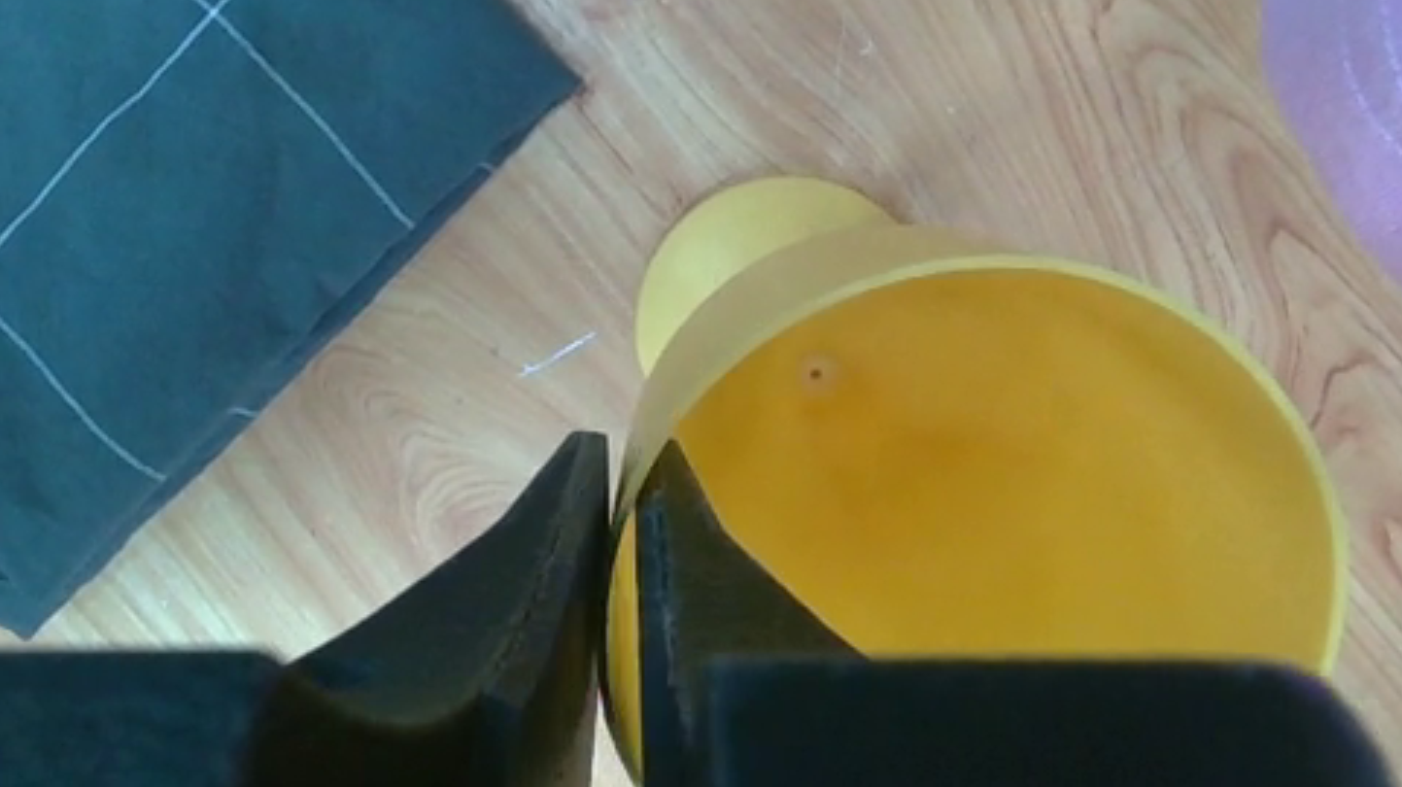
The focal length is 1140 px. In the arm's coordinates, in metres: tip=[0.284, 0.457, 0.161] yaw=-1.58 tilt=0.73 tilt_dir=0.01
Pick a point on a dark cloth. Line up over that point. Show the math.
Dark cloth: pixel (126, 77)
Going straight down, the gripper lands at: (653, 327)
Gap right in the picture ≈ -0.121 m
Gap up in the picture ≈ 0.059 m
Picture right, in the arm's axes = (cos(yaw), sin(yaw)) = (cos(-1.58), sin(-1.58)) = (-0.009, -1.000)
Picture up, in the arm's axes = (-sin(yaw), cos(yaw)) = (1.000, -0.009)
Move = gap right · picture right + gap up · picture up = -0.121 · (-0.009, -1.000) + 0.059 · (1.000, -0.009) = (0.060, 0.120) m
New position = tip + move = (0.284, 0.457) + (0.060, 0.120) = (0.344, 0.577) m
Length of the move = √(0.060² + 0.120²) = 0.134 m
Lined up to begin with (within 0.02 m)? 0.134 ≥ 0.02, so no
